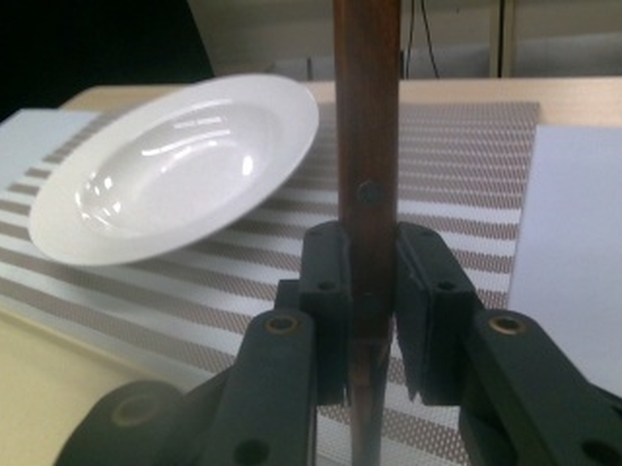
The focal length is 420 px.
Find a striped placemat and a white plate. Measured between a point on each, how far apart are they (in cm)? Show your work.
Striped placemat: pixel (162, 309), depth ≈ 23.8 cm
White plate: pixel (189, 160), depth ≈ 33.7 cm
Difference in the image plane ≈ 10.3 cm
Depth difference = 33.7 - 23.8 = 9.9 cm
Straight-line distance = √(difference in the image plane² + depth difference²) = √(10.3² + 9.9²) = 14.3 cm
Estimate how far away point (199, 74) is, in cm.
128.6
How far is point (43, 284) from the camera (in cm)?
28.1
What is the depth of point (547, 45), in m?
1.337
